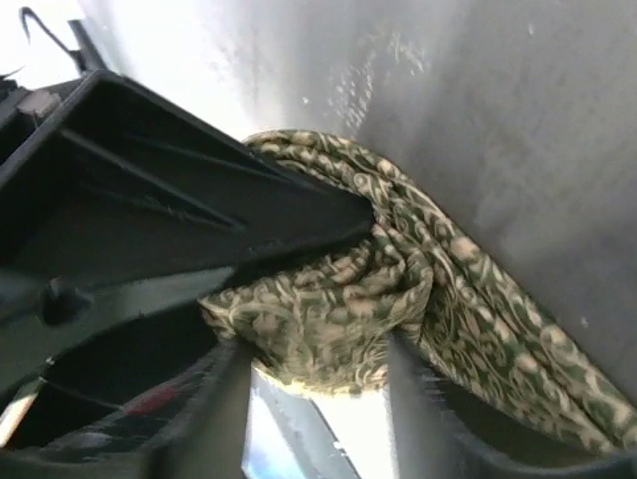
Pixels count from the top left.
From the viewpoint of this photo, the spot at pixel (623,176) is 81mm away.
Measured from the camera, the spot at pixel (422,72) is 114mm away.
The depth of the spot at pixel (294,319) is 122mm.
